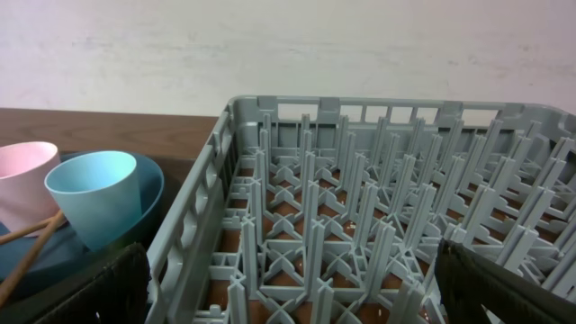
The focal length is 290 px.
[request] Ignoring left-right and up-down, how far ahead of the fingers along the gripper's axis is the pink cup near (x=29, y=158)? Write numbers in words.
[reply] Two hundred eight millimetres
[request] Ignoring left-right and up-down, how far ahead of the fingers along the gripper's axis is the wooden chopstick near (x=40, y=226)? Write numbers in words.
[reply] One hundred sixty-two millimetres
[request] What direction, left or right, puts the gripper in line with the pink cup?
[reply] Left
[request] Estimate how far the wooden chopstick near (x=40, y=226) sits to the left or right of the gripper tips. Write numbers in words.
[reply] Left by two hundred forty-five millimetres
